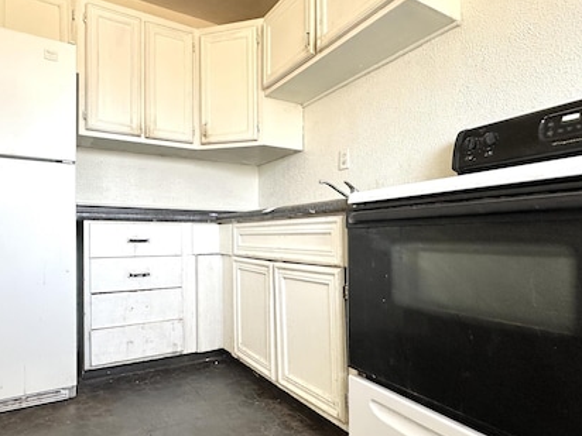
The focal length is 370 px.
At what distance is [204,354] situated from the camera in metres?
2.17

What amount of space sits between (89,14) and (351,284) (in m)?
2.15

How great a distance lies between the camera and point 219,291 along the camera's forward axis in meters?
2.20

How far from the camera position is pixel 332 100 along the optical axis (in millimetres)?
2206

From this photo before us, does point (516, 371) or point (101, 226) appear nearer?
point (516, 371)

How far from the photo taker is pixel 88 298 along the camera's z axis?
1.79 metres

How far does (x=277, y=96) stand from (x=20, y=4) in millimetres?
1513

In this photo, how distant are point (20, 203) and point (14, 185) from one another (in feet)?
0.27

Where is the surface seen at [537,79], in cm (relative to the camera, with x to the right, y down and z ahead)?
(81, -45, 131)

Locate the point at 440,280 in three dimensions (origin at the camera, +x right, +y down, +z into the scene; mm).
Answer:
(352, 152, 905)

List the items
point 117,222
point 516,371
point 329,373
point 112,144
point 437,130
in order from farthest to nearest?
point 112,144 > point 117,222 > point 437,130 > point 329,373 > point 516,371

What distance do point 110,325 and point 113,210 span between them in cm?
62

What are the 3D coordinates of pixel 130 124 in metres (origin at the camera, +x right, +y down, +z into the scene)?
(-0.98, -0.56, 2.18)

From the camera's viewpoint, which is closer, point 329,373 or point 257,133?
point 329,373

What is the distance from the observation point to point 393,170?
1.79 meters

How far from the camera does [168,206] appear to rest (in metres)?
2.60

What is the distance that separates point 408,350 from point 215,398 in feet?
3.51

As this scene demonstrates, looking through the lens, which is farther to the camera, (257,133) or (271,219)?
(257,133)

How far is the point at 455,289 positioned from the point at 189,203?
7.08ft

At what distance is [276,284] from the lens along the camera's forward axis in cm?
164

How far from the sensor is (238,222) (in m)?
2.02

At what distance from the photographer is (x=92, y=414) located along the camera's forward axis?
1464mm

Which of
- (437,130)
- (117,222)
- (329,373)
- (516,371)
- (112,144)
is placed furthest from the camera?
(112,144)
